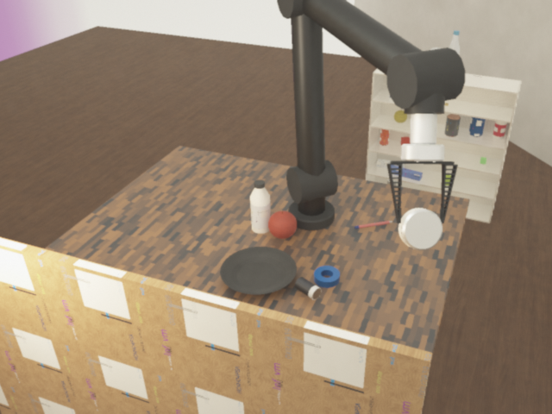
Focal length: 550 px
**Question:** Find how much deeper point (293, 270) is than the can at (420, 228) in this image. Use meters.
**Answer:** about 0.32 m

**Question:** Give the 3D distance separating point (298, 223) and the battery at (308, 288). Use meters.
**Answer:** about 0.30 m

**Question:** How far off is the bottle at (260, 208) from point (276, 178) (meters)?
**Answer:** about 0.34 m

